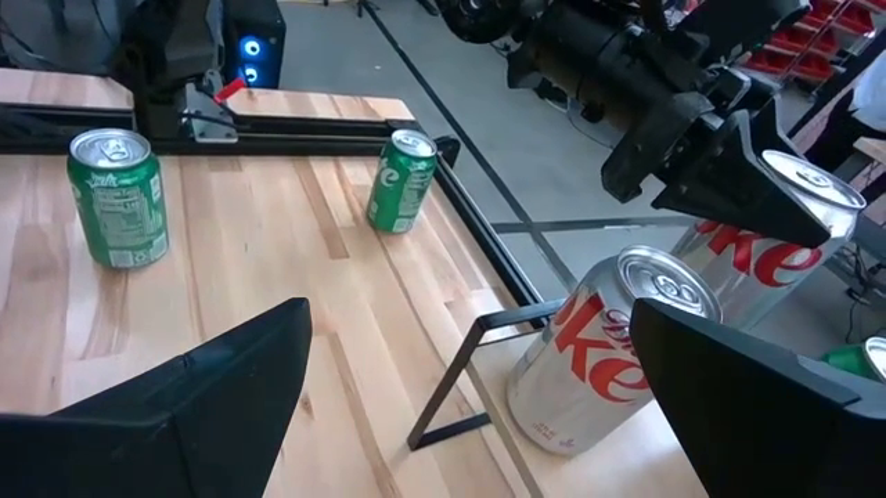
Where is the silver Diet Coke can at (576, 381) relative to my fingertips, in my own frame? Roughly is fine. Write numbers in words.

six centimetres right; nine centimetres down; nine centimetres forward

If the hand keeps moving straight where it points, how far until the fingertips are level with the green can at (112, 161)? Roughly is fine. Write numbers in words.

twenty-six centimetres

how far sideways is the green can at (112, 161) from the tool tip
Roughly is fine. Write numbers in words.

twenty-seven centimetres left

